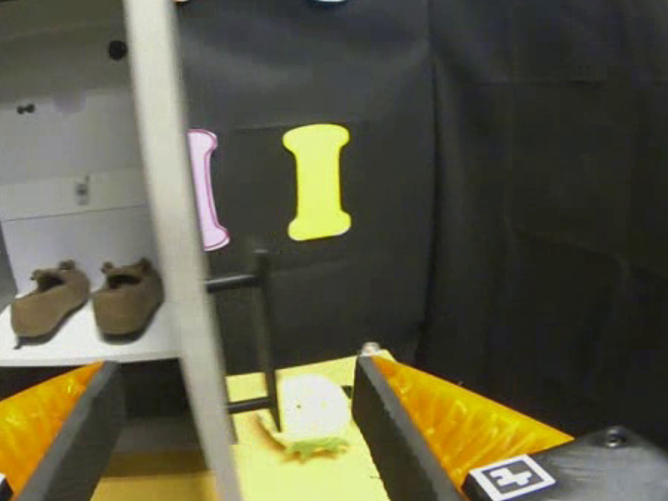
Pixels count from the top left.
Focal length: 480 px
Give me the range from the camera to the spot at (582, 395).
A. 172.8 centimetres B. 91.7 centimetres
B
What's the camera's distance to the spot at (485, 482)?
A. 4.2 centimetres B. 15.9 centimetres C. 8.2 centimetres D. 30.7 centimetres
C
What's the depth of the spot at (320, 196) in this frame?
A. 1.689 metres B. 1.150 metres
B
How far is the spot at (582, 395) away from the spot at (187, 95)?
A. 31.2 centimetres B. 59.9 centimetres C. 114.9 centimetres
C
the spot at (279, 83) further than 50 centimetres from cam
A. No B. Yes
B
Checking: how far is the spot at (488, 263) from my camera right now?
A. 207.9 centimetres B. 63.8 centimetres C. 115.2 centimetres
C
